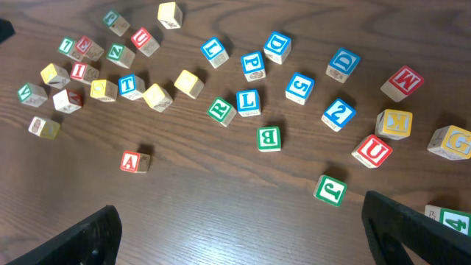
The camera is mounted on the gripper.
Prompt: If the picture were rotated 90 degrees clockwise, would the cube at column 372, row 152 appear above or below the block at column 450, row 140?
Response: Above.

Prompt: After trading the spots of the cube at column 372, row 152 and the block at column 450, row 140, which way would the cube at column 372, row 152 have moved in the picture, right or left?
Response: Right.

